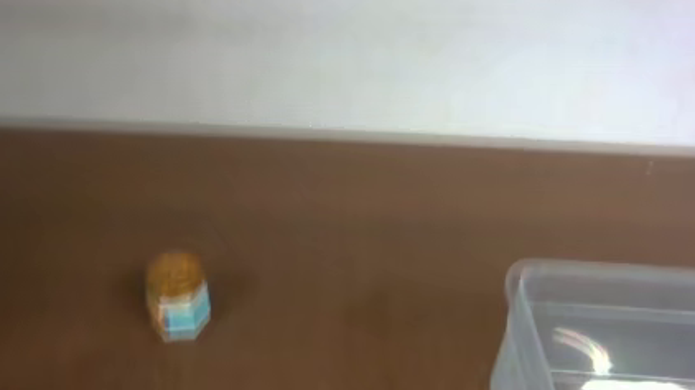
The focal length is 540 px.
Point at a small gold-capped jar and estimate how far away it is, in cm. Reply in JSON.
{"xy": [178, 300], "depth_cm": 37.6}
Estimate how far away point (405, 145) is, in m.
0.620
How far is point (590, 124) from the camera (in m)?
0.630
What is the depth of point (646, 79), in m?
0.591
